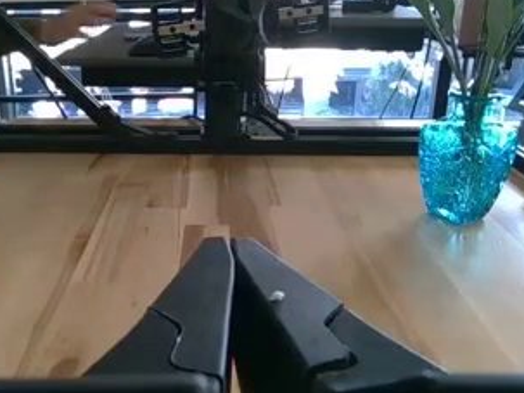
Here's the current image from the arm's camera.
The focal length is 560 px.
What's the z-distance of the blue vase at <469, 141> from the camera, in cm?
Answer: 52.7
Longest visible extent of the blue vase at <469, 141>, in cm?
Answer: 12.5
